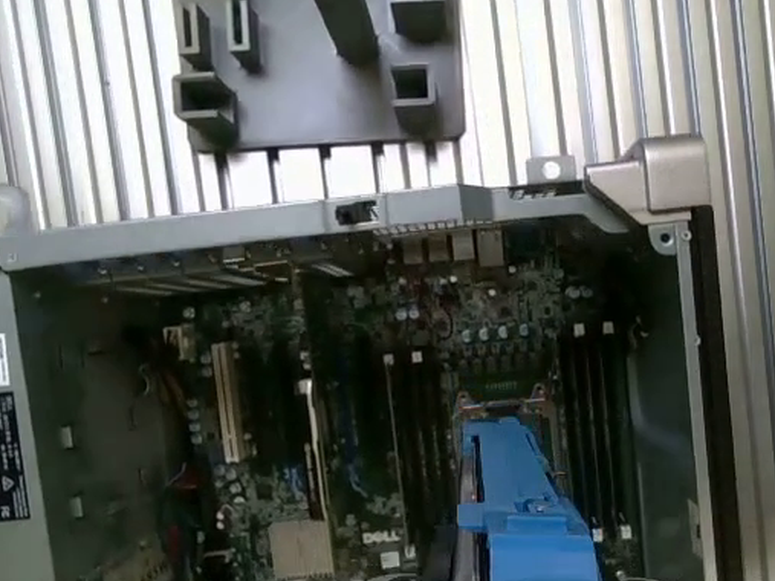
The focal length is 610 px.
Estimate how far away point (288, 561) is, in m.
0.446
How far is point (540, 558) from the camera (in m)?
0.108
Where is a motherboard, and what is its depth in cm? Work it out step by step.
Pixel: (333, 381)
Opposite edges: (191, 435), (628, 398)
Span in the image = √((628 − 191)² + (435 − 398)²) = 439 px
True span ≈ 32.1 cm
Distance = focal length × true span / span in the image = 610 × 32.1 / 439 = 44.6 cm
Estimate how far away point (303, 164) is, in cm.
44.8
